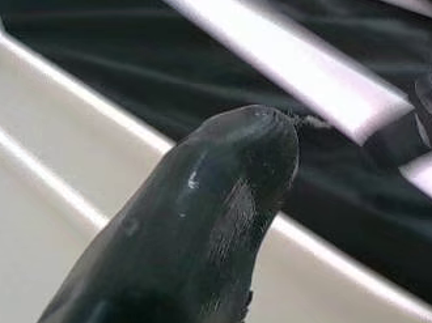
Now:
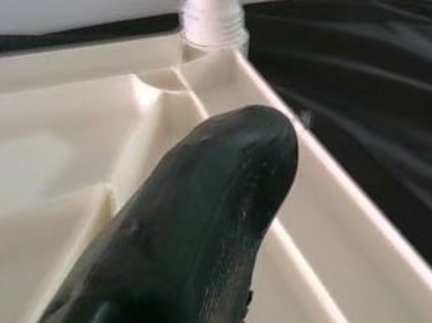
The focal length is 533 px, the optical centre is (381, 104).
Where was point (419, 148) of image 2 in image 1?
[193, 69]
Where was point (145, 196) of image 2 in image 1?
on the gripper
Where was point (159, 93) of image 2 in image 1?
out of view
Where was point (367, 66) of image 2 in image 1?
[144, 9]
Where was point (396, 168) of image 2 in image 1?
[166, 90]
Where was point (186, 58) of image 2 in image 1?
out of view
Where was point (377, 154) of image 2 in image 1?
[148, 83]
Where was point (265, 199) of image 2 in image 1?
on the gripper
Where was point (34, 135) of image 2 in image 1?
out of view
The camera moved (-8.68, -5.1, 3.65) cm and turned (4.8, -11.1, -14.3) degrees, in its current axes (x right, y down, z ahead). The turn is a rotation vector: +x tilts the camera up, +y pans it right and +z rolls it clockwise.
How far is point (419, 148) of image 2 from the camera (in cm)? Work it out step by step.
In image 1: (193, 69)
Lens distortion: small
With the camera's turn undone = (193, 69) rotated by (-4.8, 11.1, 14.3) degrees = (311, 83)
Parallax in x = 311 - 419 = -108 px
Pixels from centre = 311 - 381 = -70 px
Depth = (focal length * move right - pixels from centre * move ahead) / parallax = (533 * (-8.68) - (-70) * 3.65) / (-108) = (-4626.44 - (-255.5)) / (-108) = -4370.94 / (-108) = 40.5 cm
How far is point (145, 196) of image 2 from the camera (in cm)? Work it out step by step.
In image 1: it moves with the camera, so can't triangulate
Estimated depth ≈ 6.4 cm
